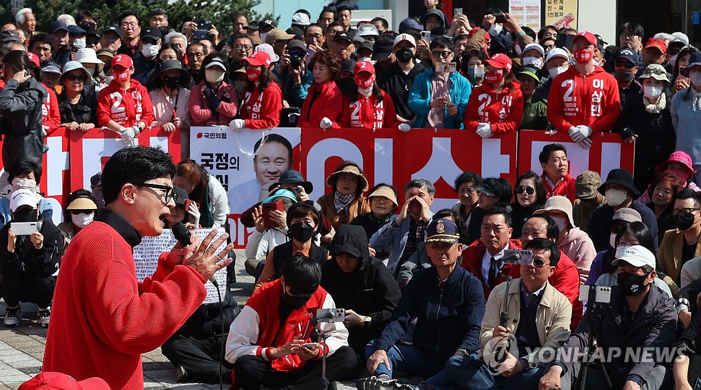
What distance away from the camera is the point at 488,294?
7.78 meters

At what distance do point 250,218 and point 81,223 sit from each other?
61.0 inches

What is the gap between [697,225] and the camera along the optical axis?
304 inches

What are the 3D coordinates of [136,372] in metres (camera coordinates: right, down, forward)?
(-0.75, 0.63, 3.44)

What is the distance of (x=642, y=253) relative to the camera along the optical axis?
21.2ft

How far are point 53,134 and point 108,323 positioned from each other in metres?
7.99

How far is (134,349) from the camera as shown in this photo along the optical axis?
3.27 metres

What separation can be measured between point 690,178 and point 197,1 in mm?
10721

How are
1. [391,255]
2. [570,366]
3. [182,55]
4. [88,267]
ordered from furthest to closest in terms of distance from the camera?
[182,55]
[391,255]
[570,366]
[88,267]

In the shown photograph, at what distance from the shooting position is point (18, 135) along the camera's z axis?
10219 mm

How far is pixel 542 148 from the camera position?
1016cm

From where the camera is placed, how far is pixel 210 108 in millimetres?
11039

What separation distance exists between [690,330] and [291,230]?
10.4ft

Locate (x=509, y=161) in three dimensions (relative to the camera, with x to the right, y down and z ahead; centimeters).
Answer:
(170, -36, 1044)

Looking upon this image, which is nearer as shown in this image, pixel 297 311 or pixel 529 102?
pixel 297 311

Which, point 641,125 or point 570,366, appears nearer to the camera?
point 570,366

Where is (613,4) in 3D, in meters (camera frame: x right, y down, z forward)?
(5.40, -3.92, 20.05)

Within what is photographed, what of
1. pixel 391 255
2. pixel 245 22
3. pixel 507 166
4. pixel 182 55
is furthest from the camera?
pixel 245 22

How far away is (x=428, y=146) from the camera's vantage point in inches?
420

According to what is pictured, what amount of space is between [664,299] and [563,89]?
4.20m

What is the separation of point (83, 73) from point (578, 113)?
5.57 metres

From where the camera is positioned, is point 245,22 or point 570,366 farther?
point 245,22

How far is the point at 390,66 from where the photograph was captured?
1147 centimetres
